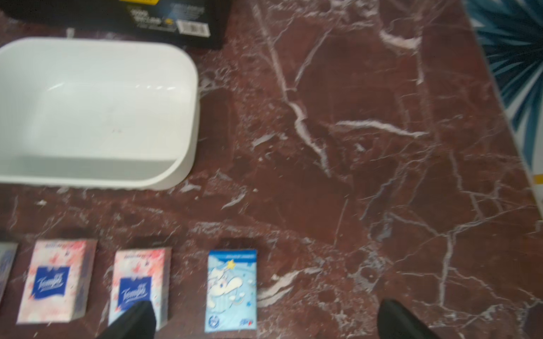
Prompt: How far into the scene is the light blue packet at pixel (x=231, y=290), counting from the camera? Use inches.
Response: The camera is 9.7 in from the light blue packet at pixel (x=231, y=290).

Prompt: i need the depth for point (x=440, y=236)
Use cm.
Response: It's roughly 30.4 cm from the lens.

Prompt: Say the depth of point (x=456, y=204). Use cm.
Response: 31.7 cm from the camera.

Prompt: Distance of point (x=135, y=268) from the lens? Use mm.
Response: 245 mm, roughly.

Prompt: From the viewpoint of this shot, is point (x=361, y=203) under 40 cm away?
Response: Yes

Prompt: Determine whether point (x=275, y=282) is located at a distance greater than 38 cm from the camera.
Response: No

